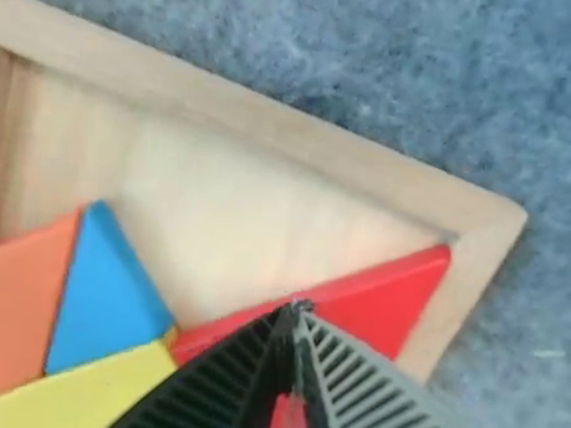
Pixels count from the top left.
The spot at pixel (402, 413) or the blue triangle seen at (107, 295), farther from camera? -> The blue triangle seen at (107, 295).
From the camera, how far is the square wooden tray seen at (251, 115)? -> 0.116 metres.
I'd like the distance from the camera to the red triangle seen at (381, 300). -> 0.122 metres.
The spot at pixel (105, 88) is how far from the camera? -> 0.120 metres.
Are the camera and the spot at pixel (21, 195) more than 0.063 metres apart? Write 1 for yes and 0 for no. -> 1
Where along the depth axis is the spot at pixel (447, 101), counting from the camera? -> 0.114 metres.
distance from camera to the spot at pixel (243, 269)? -> 0.131 metres.
